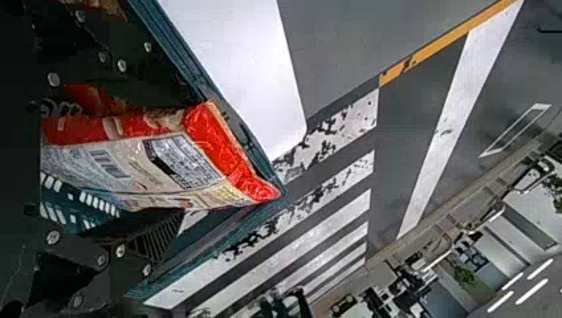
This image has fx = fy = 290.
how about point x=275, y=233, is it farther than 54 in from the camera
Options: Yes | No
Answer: Yes
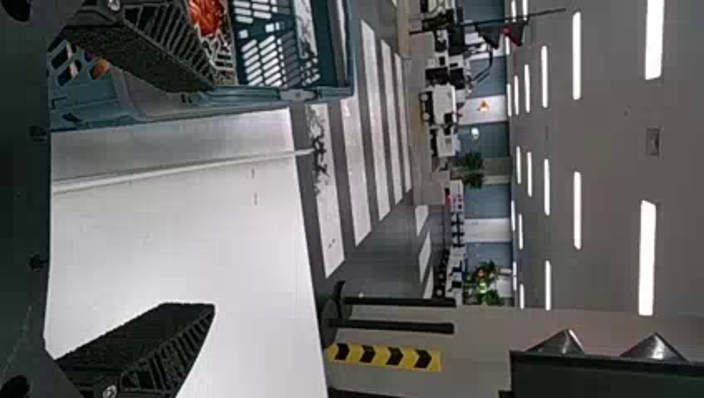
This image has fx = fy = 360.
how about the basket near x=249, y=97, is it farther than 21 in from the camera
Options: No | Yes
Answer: No
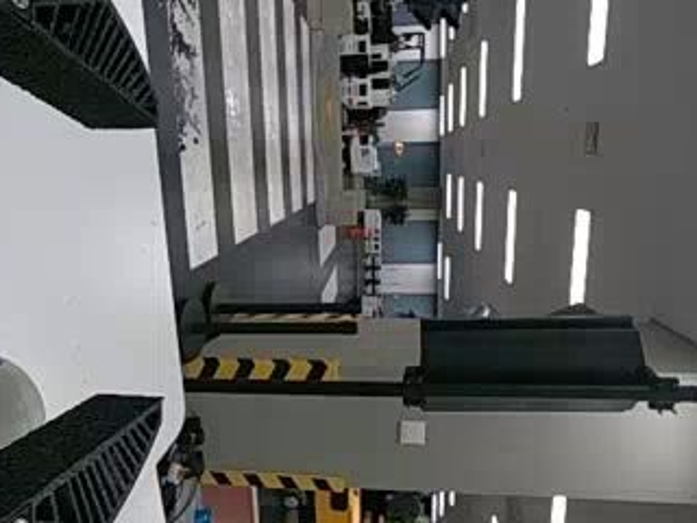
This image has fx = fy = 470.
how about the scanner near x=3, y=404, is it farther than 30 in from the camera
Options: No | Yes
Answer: No
